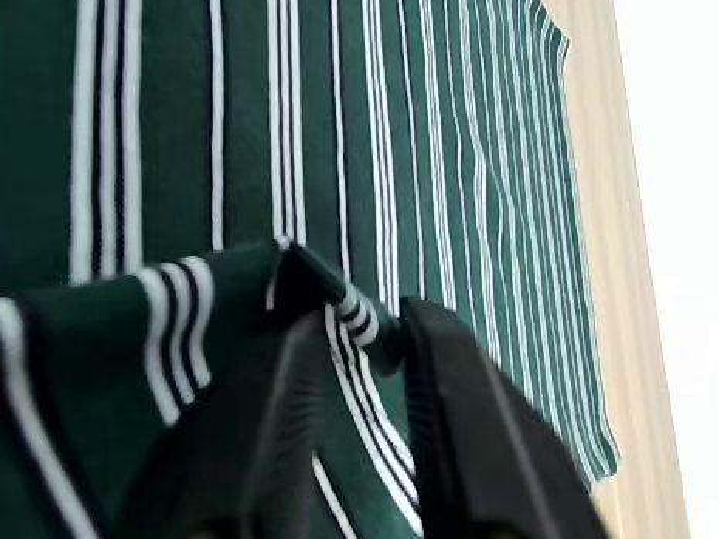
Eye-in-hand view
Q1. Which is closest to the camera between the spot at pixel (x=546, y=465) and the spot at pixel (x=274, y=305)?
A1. the spot at pixel (x=546, y=465)

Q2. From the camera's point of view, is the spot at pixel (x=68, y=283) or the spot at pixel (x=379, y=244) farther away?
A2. the spot at pixel (x=379, y=244)

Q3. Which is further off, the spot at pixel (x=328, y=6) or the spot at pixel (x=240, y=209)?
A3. the spot at pixel (x=328, y=6)

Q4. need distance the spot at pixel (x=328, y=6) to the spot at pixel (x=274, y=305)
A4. 10.7 centimetres

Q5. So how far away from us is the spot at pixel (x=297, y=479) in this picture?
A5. 7.0 centimetres

